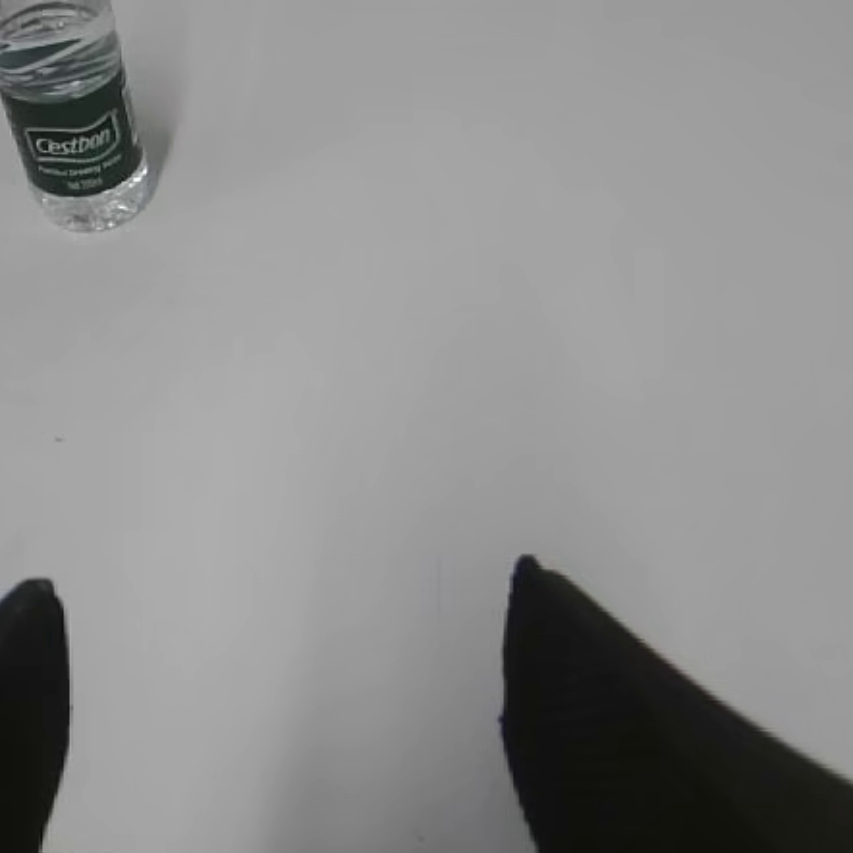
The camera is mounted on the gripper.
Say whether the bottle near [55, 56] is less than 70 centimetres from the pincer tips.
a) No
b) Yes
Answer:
b)
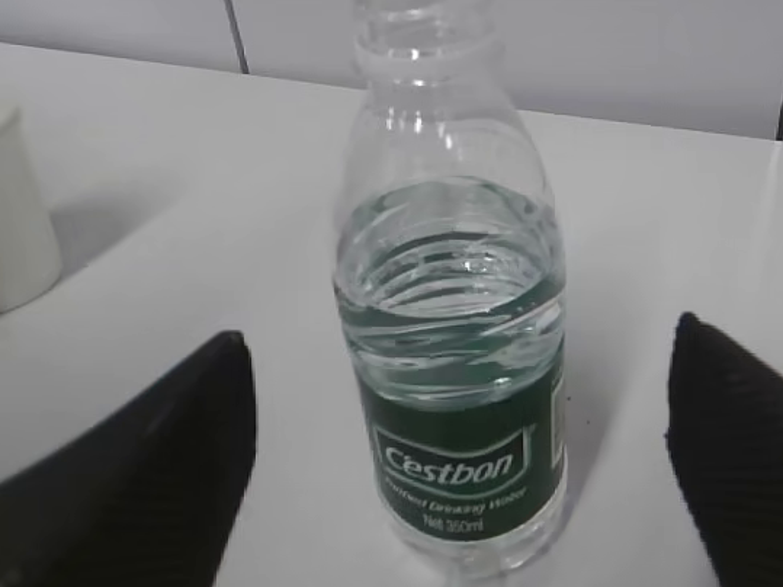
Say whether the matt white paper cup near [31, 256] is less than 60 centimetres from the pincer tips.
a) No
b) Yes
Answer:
b)
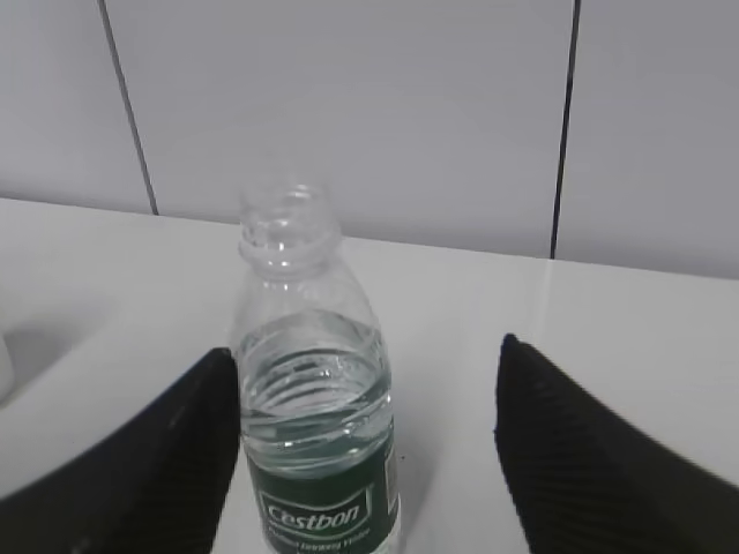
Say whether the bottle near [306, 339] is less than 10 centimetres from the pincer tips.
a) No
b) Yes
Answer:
b)
